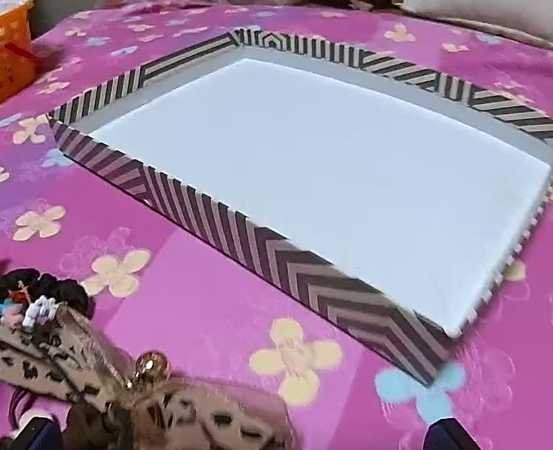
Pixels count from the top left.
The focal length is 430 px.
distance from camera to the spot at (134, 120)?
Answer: 35 centimetres
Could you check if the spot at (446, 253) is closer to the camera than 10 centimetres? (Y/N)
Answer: N
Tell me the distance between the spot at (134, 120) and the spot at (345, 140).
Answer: 18 centimetres
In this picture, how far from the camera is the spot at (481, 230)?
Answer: 22 centimetres
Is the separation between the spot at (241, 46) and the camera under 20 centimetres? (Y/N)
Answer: N
